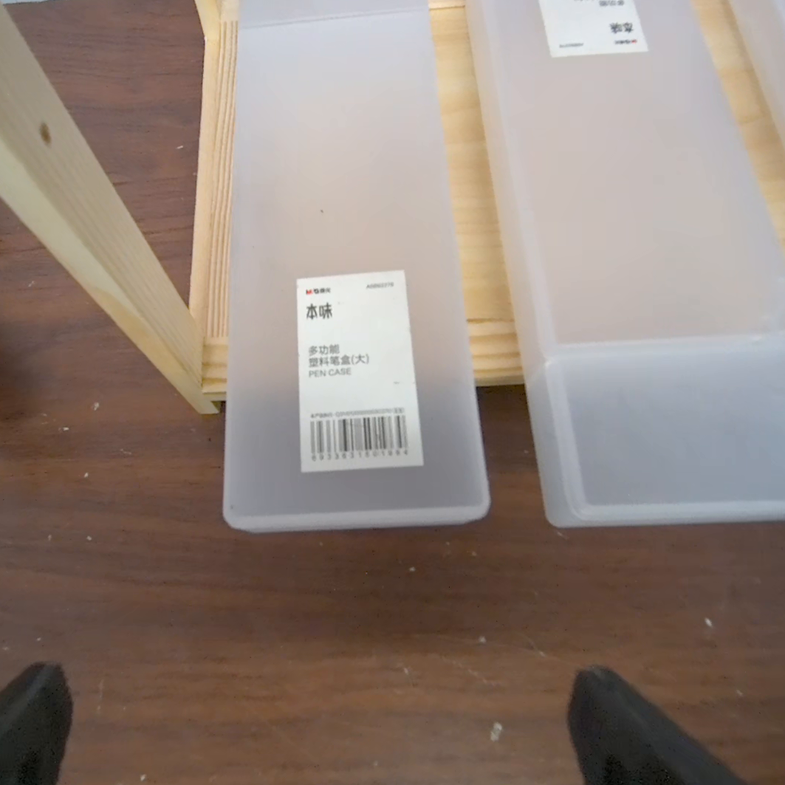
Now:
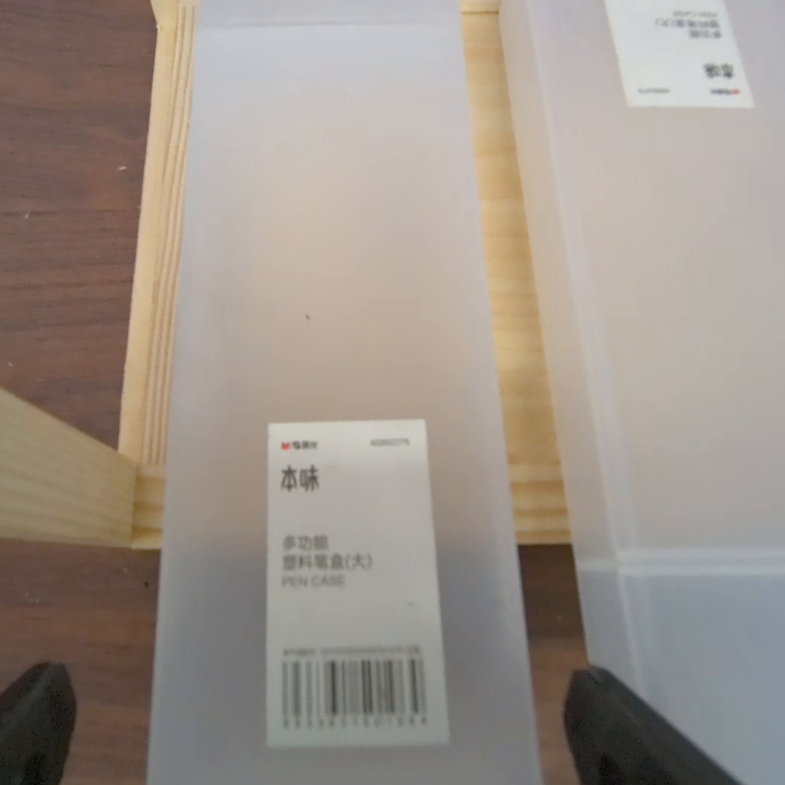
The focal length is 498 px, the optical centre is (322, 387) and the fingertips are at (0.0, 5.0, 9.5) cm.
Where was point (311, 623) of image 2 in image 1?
[329, 397]
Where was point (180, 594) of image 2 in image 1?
[239, 389]
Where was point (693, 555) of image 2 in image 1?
[596, 347]
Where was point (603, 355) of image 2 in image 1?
[534, 225]
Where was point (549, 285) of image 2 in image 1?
[499, 190]
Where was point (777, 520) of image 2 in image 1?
[659, 321]
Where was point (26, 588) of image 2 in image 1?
[121, 445]
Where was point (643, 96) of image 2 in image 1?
[563, 49]
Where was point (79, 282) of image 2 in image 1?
[151, 230]
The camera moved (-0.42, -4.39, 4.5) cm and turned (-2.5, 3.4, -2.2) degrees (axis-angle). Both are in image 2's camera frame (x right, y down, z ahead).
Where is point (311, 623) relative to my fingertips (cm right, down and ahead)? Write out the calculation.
In image 1: (329, 397)
Lens distortion: small
Corrected for the turn = (329, 397) rotated by (2.5, -3.4, 2.2) degrees = (299, 375)
Parallax in y = 375 - 623 = -248 px
Pixels from centre = 375 - 387 = -12 px
Depth = (focal length · move down - pixels from centre · move ahead) / parallax = (498 · (-4.39) - (-12) · 4.5) / (-248) = (-2186.22 - (-54)) / (-248) = -2132.22 / (-248) = 8.6 cm
Right of the camera ≈ -0.2 cm
Down from the camera ≈ 3.8 cm
From the fingertips = (right, down, depth) - fingertips = (-0.2, 3.8, 8.6) - (0.0, 5.0, 9.5) = (-0.2, -1.2, -0.9) cm
Between the fingers? maybe
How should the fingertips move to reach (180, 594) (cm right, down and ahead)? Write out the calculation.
In image 1: (239, 389)
Lens distortion: small
Corrected for the turn = (239, 389) rotated by (2.5, -3.4, 2.2) degrees = (209, 363)
Parallax in y = 363 - 594 = -231 px
Pixels from centre = 363 - 387 = -24 px
Depth = (focal length · move down - pixels from centre · move ahead) / parallax = (498 · (-4.39) - (-24) · 4.5) / (-231) = (-2186.22 - (-108)) / (-231) = -2078.22 / (-231) = 9.0 cm
Right of the camera ≈ -2.6 cm
Down from the camera ≈ 3.5 cm
From the fingertips = (right, down, depth) - fingertips = (-2.6, 3.5, 9.0) - (0.0, 5.0, 9.5) = (-2.6, -1.5, -0.5) cm
Between the fingers? maybe
